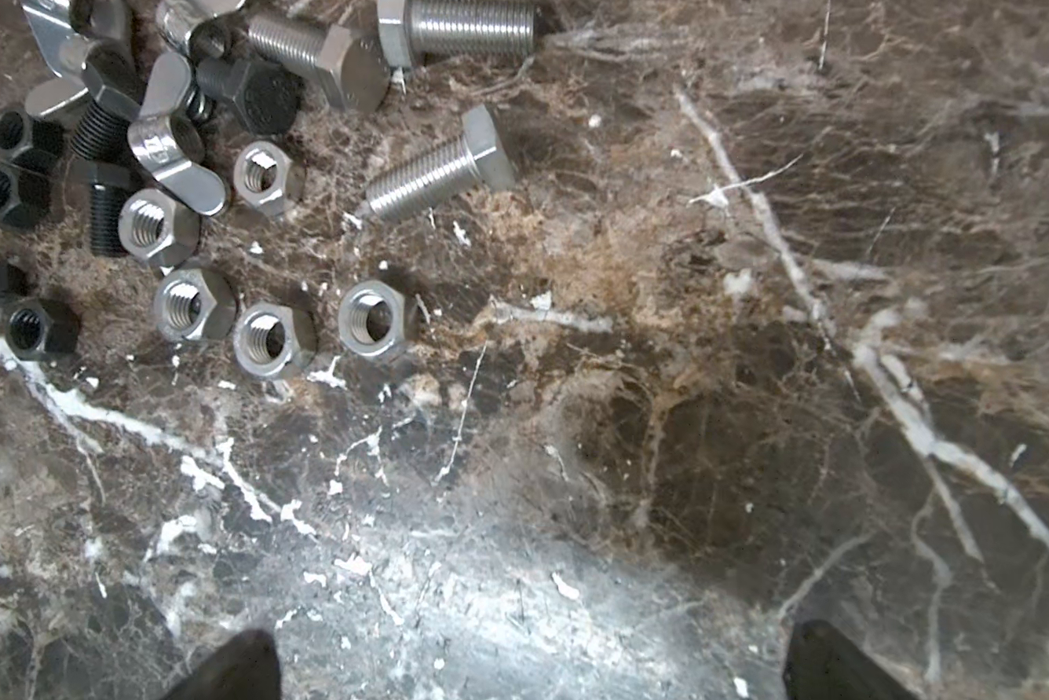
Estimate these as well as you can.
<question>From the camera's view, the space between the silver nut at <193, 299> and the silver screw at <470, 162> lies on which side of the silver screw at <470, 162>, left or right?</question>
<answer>left</answer>
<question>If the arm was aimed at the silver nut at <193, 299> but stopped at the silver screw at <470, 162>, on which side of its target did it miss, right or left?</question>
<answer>right</answer>
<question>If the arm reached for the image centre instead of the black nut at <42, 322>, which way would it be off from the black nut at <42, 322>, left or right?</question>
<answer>right</answer>
